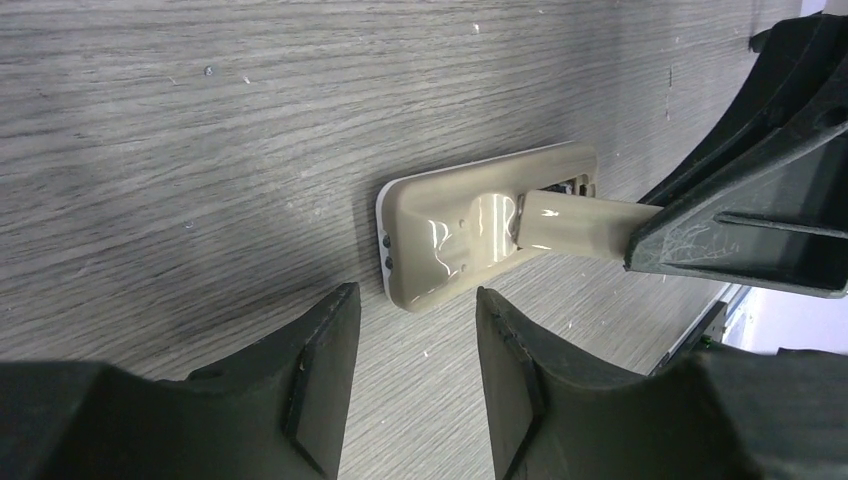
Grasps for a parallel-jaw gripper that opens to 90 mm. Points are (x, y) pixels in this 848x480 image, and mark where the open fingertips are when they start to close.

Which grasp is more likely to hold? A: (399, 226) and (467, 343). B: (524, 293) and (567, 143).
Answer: B

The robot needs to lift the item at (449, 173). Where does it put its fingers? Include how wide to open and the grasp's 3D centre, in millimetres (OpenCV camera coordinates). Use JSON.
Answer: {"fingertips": [[535, 287], [537, 146]], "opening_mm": 62, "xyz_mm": [48, -9, 183]}

